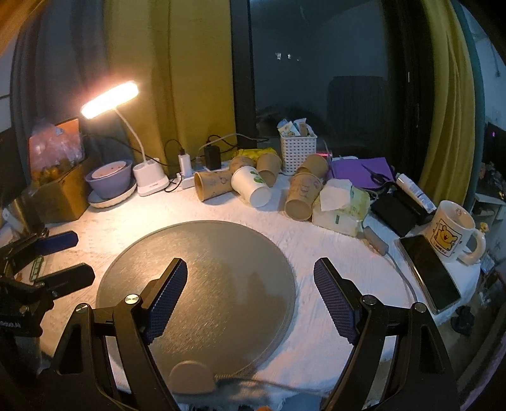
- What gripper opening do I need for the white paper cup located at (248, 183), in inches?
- around 2.2in
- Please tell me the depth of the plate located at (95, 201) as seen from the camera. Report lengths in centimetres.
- around 44.1cm
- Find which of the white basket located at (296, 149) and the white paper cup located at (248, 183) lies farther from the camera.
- the white basket
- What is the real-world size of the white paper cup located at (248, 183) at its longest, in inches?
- around 4.0in
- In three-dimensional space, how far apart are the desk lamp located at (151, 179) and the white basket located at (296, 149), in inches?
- around 16.9in
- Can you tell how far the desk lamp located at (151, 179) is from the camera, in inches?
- around 20.7in
